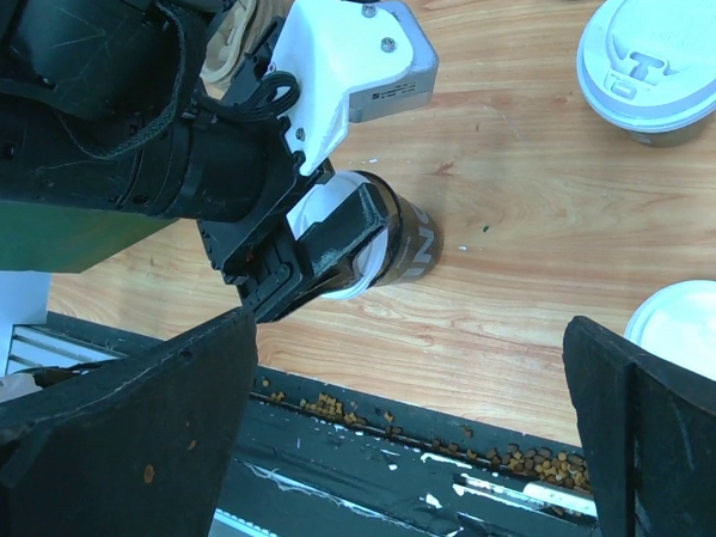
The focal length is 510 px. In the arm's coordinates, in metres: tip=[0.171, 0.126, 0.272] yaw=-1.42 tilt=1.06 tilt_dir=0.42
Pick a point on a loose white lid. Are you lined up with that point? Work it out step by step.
Loose white lid: at (710, 341)
Going straight down, the gripper lands at: (578, 321)
Error right in the image ~ 0.085 m
Error up in the image ~ -0.013 m
Image right, in the arm's axes = (cos(yaw), sin(yaw)) = (cos(-1.42), sin(-1.42)) = (0.150, -0.989)
Image up, in the arm's axes = (-sin(yaw), cos(yaw)) = (0.989, 0.150)
Move = error right * image right + error up * image up = 0.085 * (0.150, -0.989) + (-0.013) * (0.989, 0.150) = (0.000, -0.086) m
Goal = tip + move = (0.171, 0.126) + (0.000, -0.086) = (0.171, 0.040) m
Length of the move = sqrt(0.000**2 + (-0.086)**2) = 0.086 m
Lined up (within 0.02 m)? 0.086 >= 0.02, so no
